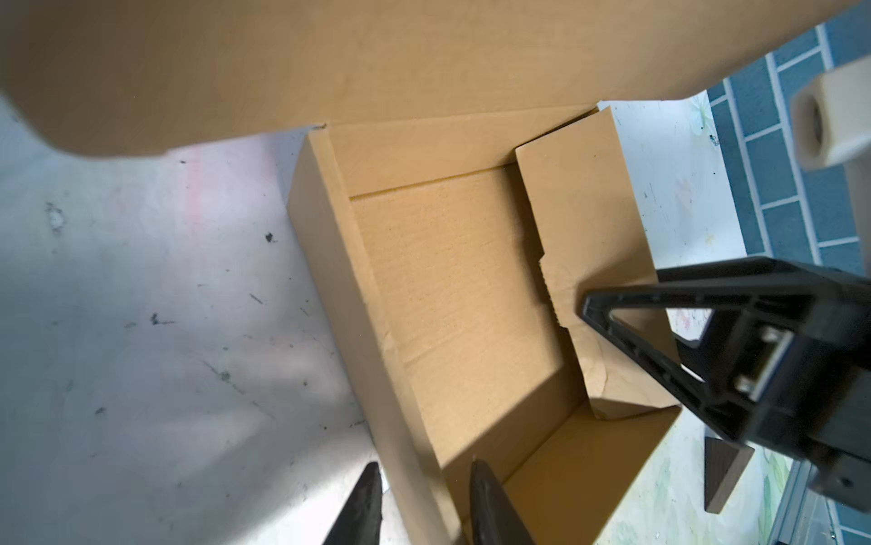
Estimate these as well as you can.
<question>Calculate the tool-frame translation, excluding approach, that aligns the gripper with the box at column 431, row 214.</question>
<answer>Right 0.003 m and up 0.052 m.</answer>
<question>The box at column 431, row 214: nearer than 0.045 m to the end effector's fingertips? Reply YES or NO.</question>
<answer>NO.</answer>
